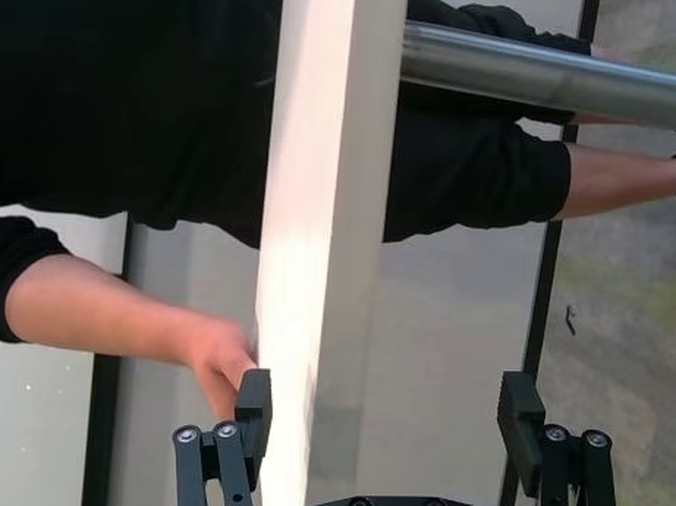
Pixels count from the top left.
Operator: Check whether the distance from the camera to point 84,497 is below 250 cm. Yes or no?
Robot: Yes
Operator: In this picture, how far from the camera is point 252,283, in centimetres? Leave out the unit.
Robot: 129
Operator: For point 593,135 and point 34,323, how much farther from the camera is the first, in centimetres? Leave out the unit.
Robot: 76
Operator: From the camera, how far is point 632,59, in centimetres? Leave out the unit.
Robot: 120
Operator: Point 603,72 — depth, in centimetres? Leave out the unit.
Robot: 28
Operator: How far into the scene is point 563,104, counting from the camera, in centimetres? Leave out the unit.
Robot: 28
